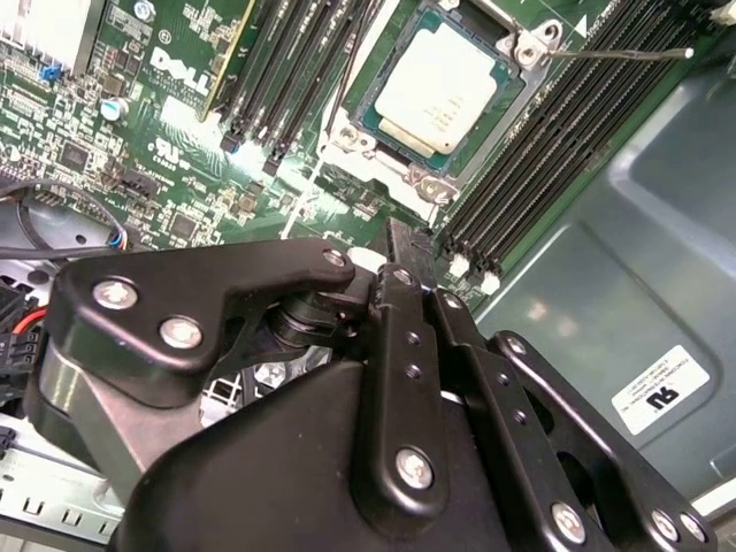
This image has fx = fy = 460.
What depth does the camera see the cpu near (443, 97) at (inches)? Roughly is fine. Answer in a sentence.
The cpu near (443, 97) has a depth from the camera of 8 inches.
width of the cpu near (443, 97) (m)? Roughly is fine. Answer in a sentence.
The width of the cpu near (443, 97) is 0.04 meters.
